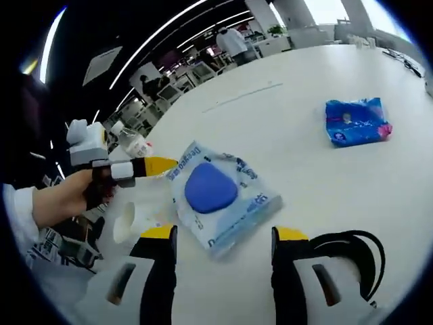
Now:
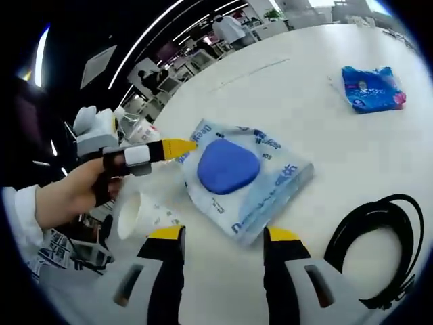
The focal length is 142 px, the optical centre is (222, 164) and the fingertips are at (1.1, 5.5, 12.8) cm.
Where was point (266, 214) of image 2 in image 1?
[236, 235]
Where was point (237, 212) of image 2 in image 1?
[214, 230]
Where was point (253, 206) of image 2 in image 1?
[226, 226]
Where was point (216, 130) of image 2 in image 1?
[205, 153]
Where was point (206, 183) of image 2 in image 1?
[190, 201]
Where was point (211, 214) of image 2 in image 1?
[193, 229]
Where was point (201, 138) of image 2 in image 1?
[191, 159]
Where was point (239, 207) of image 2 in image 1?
[216, 226]
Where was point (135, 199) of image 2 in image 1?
[129, 209]
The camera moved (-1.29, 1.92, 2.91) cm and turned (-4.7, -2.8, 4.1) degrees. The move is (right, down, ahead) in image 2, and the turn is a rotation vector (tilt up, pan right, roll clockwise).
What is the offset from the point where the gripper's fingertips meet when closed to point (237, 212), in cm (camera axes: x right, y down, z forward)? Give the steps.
Same point in image 1: (214, 230)
Lens distortion: too large to triangulate
Depth ≈ 14.2 cm
Right of the camera ≈ 1.6 cm
Down from the camera ≈ 5.0 cm
From the fingertips = (right, down, depth) - fingertips = (1.6, 5.0, 14.2) - (1.1, 5.5, 12.8) = (0.5, -0.5, 1.4) cm
Would closing now pinch that exact spot? maybe
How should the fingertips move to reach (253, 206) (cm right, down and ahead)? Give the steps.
Same point in image 1: (226, 226)
Lens distortion: small
With the camera's turn undone = (226, 226) rotated by (4.7, 2.8, -4.1) degrees = (237, 212)
Shift in x = 237 - 253 = -16 px
Pixels from centre = 237 - 222 = 15 px
Depth = (focal length × move right - pixels from centre × move ahead) / shift = (142 × (-1.29) - 15 × 2.91) / (-16) = (-183.18 - 43.65) / (-16) = -226.83 / (-16) = 14.2 cm
Right of the camera = (x - centre x) × depth / focal length = (253 - 222) × 14.2 / 142 = 3.1 cm
Down from the camera = (y - centre y) × depth / focal length = (206 - 164) × 14.2 / 142 = 4.2 cm
From the fingertips = (right, down, depth) - fingertips = (3.1, 4.2, 14.2) - (1.1, 5.5, 12.8) = (2.0, -1.3, 1.4) cm
Would closing now pinch that exact spot? maybe
